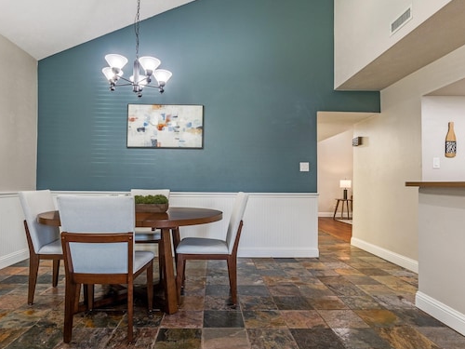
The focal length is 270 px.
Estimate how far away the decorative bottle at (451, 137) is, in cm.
288.7
